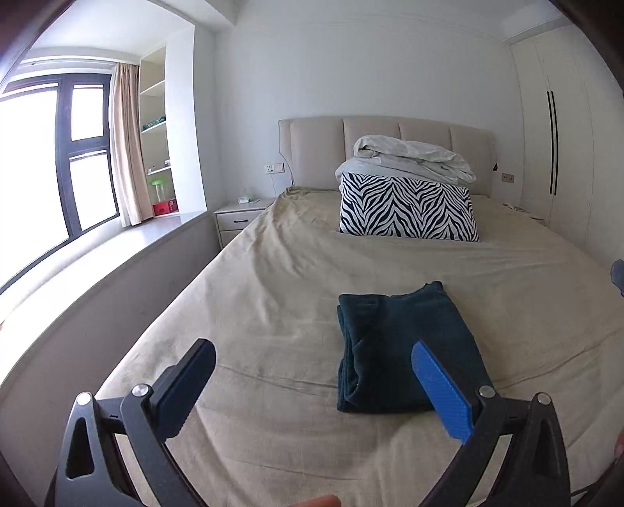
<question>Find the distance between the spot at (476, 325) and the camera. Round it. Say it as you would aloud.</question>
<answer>Thirty-nine centimetres.</answer>
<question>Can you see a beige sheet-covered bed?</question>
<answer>Yes.</answer>
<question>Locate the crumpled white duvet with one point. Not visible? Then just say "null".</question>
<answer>(413, 156)</answer>
